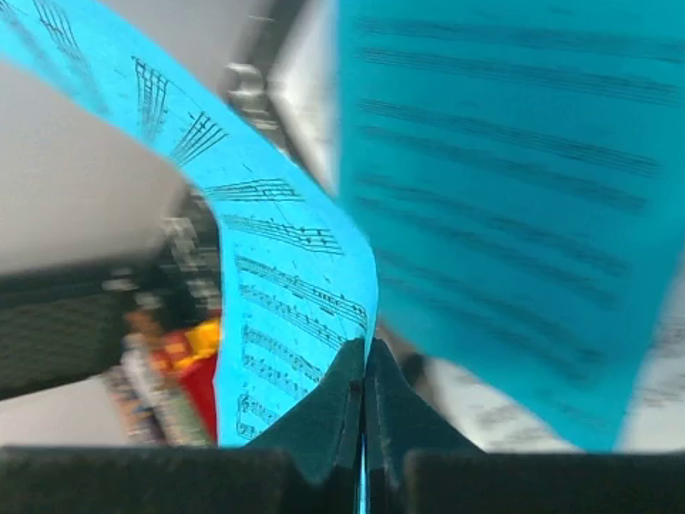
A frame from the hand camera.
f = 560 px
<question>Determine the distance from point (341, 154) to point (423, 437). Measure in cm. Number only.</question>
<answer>28.0</answer>
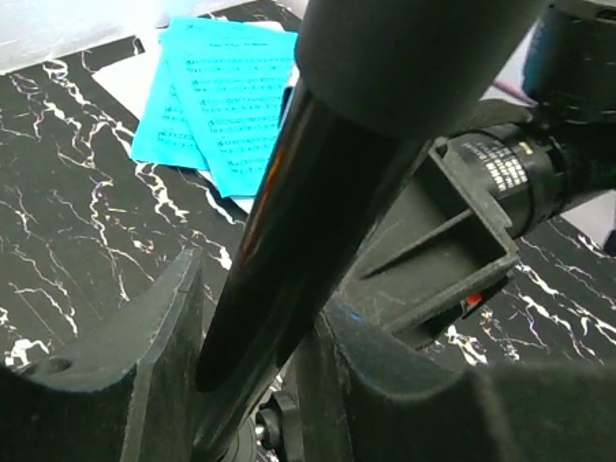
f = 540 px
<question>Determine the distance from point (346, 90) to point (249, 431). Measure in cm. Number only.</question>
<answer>15.3</answer>
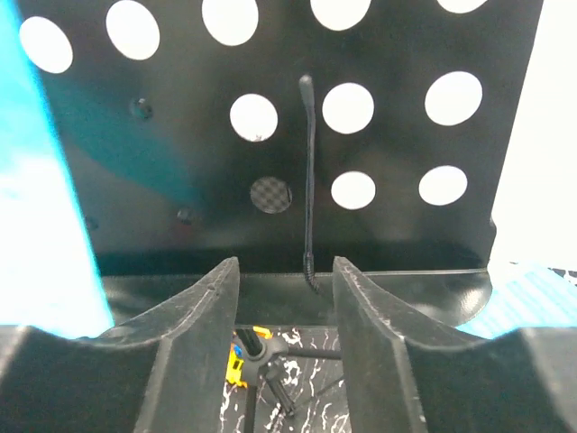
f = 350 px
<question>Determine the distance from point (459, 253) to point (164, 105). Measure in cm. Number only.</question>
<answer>17.2</answer>
